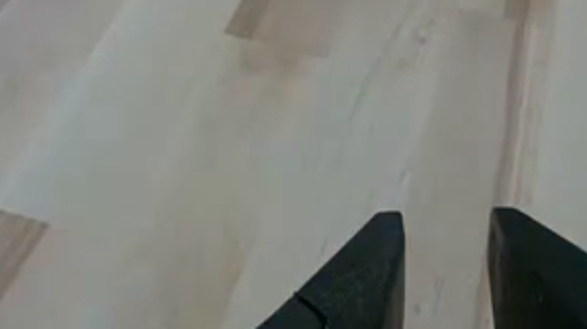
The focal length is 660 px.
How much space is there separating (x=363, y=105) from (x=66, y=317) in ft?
0.41

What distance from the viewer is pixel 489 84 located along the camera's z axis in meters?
0.26

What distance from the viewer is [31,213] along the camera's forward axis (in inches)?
9.33

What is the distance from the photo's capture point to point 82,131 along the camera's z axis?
0.831ft

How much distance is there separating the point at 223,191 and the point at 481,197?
0.301 ft

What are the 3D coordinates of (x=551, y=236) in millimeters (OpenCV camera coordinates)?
(36, 10, 90)

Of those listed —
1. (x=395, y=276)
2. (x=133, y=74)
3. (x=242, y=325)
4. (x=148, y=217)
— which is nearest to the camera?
(x=395, y=276)

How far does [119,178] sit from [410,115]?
0.11 metres

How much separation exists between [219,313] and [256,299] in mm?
12

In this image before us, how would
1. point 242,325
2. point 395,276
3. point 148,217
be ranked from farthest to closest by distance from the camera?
point 148,217 > point 242,325 > point 395,276

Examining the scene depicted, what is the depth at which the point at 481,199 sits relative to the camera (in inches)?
9.19

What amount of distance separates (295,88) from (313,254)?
0.229 ft

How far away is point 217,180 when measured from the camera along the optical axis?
0.791 feet

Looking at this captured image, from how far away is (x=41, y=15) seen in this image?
11.15 inches

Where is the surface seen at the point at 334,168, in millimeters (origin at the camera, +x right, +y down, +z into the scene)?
(16, 1, 242)

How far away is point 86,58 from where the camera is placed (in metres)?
0.27

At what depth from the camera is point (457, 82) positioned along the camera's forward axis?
26.1 cm

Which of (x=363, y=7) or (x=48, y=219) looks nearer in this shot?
(x=48, y=219)

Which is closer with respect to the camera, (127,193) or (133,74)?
(127,193)

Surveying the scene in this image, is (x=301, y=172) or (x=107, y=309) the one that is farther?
(x=301, y=172)

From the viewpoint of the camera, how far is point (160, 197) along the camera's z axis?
239mm

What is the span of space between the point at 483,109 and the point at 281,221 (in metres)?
0.09

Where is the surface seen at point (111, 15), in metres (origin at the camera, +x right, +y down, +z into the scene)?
(-0.074, -0.062, 0.283)
